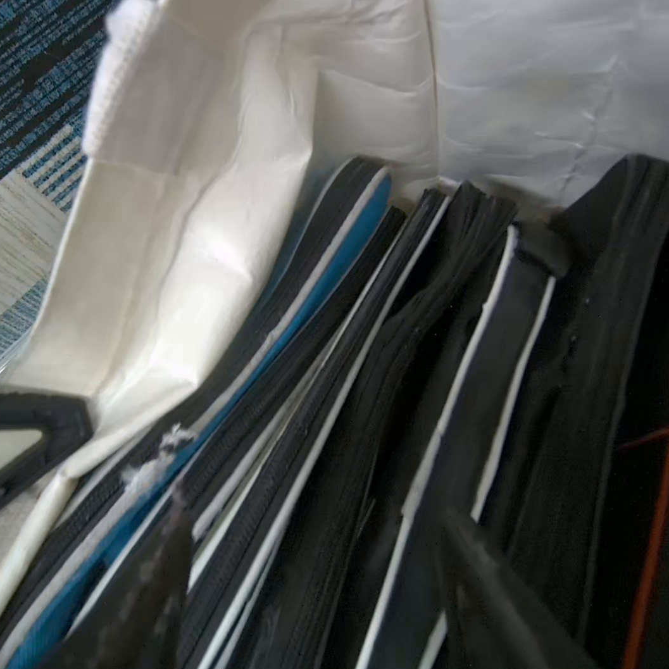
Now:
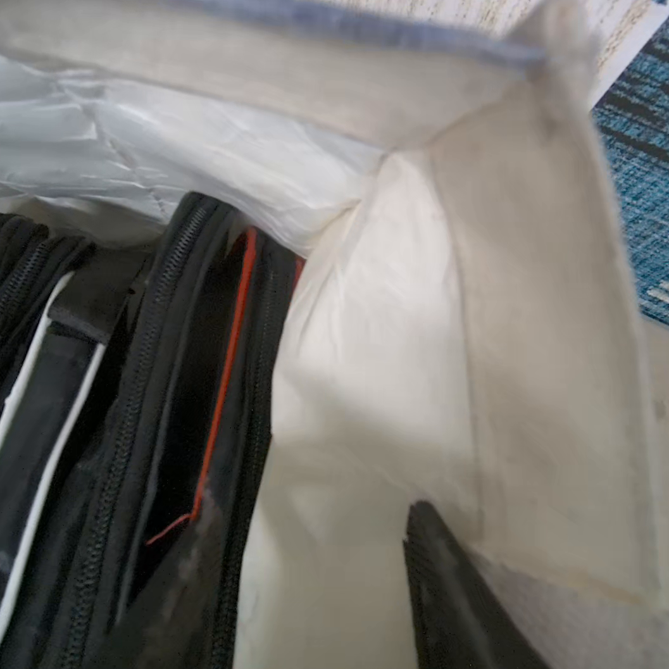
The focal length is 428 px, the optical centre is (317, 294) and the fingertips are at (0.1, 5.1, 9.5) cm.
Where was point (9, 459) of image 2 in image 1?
[489, 346]
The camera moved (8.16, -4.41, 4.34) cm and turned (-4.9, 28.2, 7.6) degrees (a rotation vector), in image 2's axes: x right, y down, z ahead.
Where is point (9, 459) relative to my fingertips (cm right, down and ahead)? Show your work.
In image 1: (489, 346)
Lens distortion: small
Corrected for the turn = (489, 346) rotated by (4.9, -28.2, -7.6) degrees = (272, 298)
Disparity in x = 272 - 9 = 263 px
Pixels from centre = 272 - 317 = -45 px
Depth = (focal length · move right - pixels from centre · move ahead) / disparity = (428 · 8.16 - (-45) · 4.34) / 263 = (3492.48 - (-195.3)) / 263 = 3687.78 / 263 = 14.0 cm
Right of the camera ≈ -10.1 cm
Down from the camera ≈ 5.1 cm
Offset = (right, down, depth) - fingertips = (-10.1, 5.1, 14.0) - (0.1, 5.1, 9.5) = (-10.2, 0.0, 4.5) cm
Between the fingers? no
